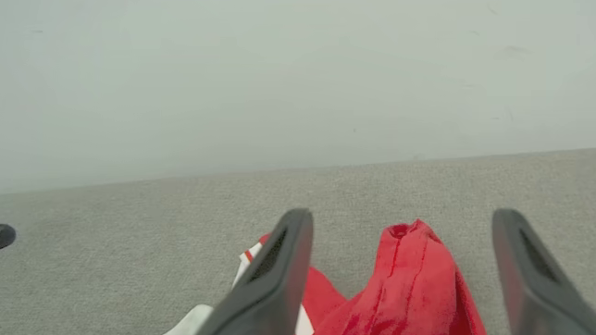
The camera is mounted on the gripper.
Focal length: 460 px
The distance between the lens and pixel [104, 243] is 18.0 inches.
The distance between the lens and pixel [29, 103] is 30.5 inches.
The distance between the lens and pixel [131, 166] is 31.2 inches.
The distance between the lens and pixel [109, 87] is 28.9 inches.
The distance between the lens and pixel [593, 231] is 12.8 inches.
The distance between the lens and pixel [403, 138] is 26.4 inches.
